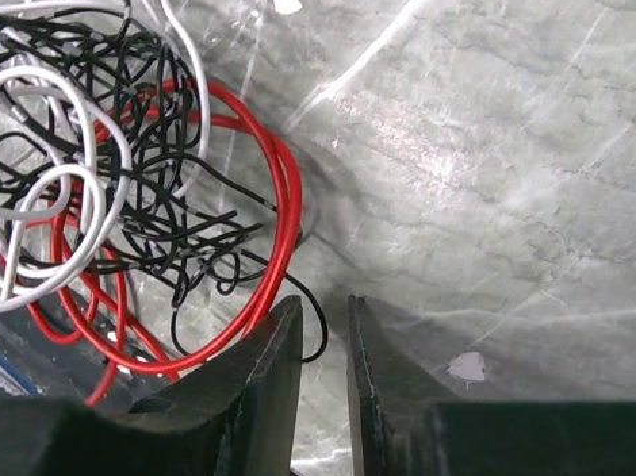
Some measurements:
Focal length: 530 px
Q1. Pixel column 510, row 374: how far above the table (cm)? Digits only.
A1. 0.0

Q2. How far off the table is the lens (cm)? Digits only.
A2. 12.7

